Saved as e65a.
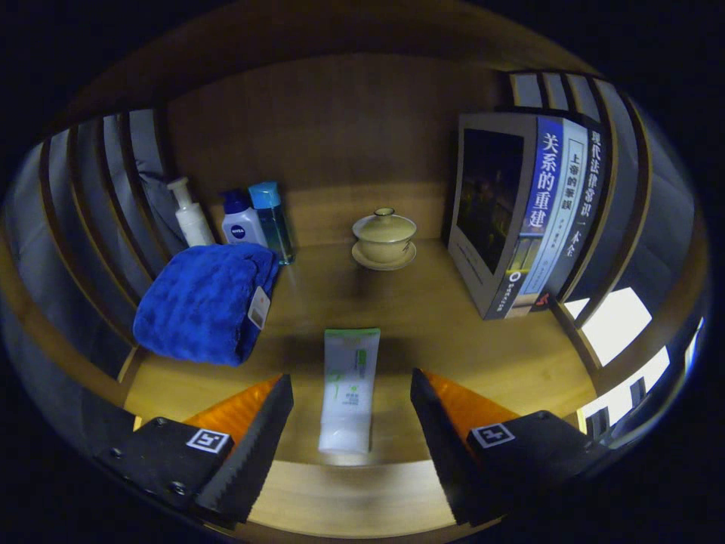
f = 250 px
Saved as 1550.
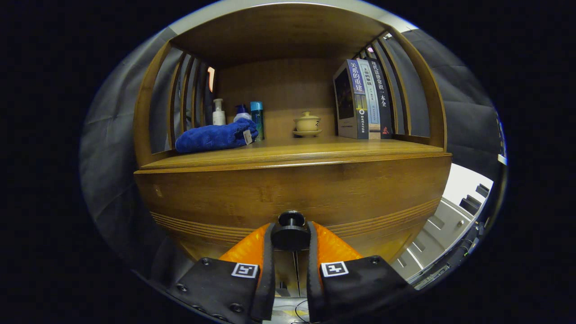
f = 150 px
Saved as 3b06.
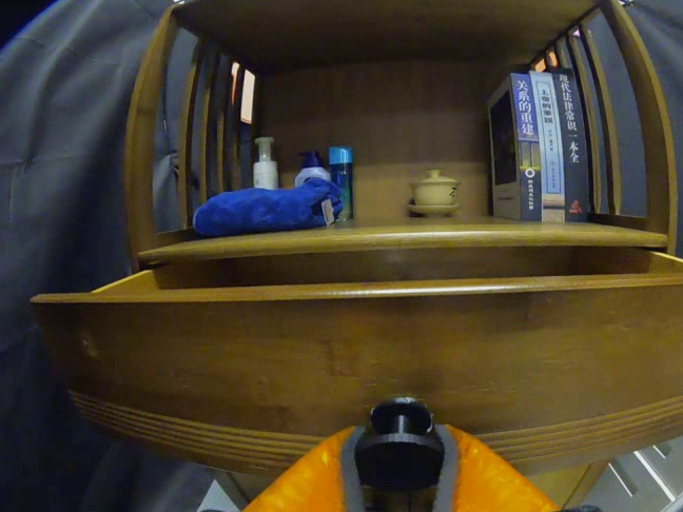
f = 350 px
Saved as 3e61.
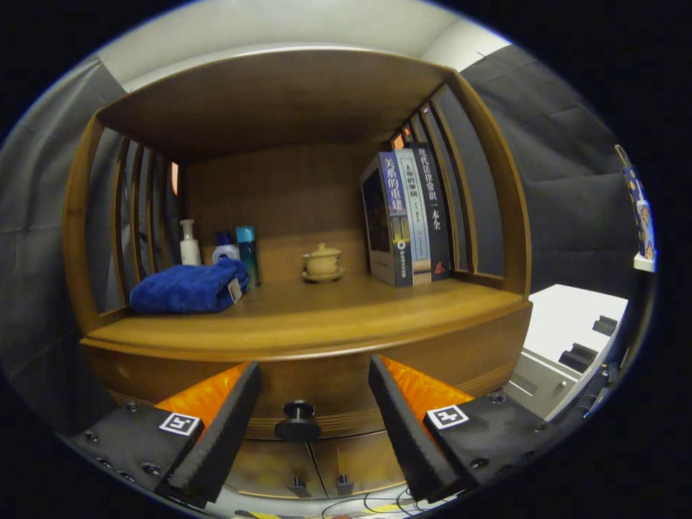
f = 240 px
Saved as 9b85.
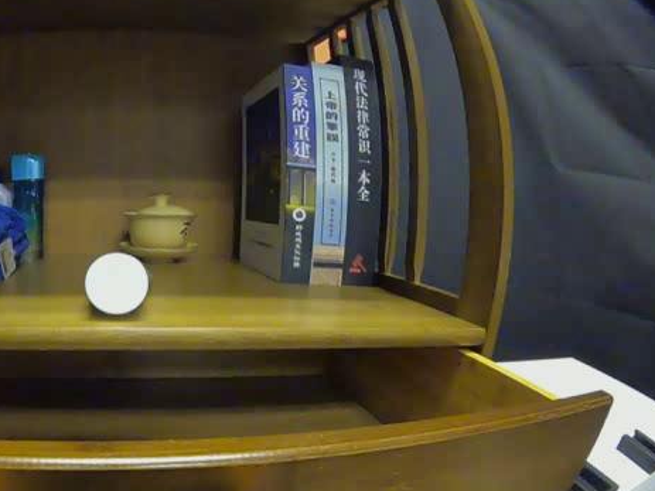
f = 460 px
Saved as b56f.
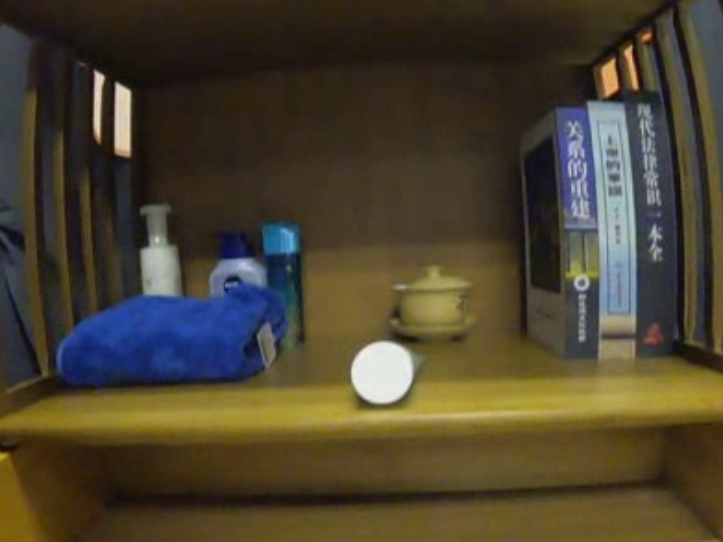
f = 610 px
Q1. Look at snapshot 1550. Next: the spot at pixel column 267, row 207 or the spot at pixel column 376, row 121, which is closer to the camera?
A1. The spot at pixel column 267, row 207

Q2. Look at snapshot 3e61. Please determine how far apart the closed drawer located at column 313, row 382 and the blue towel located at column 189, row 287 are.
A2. 9.5 inches

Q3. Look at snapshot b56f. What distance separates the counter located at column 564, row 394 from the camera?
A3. 15.0 inches

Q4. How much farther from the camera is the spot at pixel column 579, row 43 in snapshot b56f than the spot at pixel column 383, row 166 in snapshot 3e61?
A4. 11.1 inches

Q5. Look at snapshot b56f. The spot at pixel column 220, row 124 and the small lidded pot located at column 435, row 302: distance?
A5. 14.9 inches

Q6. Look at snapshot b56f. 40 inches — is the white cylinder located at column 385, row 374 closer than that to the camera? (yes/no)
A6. Yes

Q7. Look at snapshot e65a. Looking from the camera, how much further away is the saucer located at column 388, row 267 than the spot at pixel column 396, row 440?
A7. 7.2 inches

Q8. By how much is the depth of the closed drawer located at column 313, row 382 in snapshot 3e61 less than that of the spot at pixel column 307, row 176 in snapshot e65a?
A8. 7.0 inches

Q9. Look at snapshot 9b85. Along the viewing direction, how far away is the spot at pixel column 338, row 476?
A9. 5.4 inches

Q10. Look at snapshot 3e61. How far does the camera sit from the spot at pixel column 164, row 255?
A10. 15.5 inches

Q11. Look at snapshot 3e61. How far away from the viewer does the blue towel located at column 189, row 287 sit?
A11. 11.2 inches

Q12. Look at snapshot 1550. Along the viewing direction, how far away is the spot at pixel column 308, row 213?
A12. 6.5 inches

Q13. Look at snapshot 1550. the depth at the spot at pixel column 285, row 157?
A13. 6.2 inches

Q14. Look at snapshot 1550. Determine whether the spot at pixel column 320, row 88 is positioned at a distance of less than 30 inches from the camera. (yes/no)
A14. Yes

